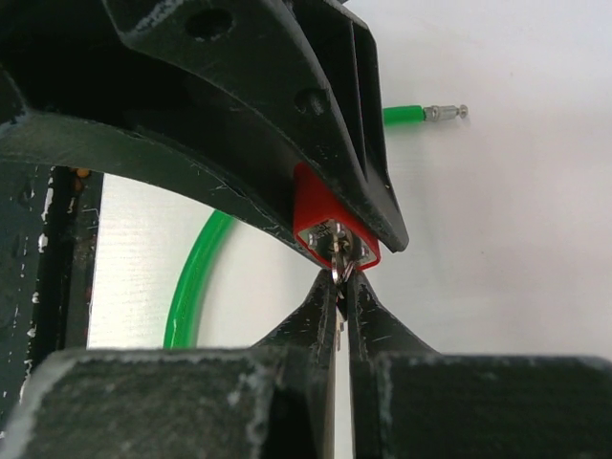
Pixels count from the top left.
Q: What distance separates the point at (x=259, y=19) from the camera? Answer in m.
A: It's about 0.069 m away.
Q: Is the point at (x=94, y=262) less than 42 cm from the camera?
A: yes
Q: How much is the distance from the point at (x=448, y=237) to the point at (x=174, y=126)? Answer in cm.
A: 19.9 cm
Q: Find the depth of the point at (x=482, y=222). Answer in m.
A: Roughly 0.263 m.
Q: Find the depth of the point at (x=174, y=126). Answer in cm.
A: 10.3 cm.
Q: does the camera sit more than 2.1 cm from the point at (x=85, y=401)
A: yes
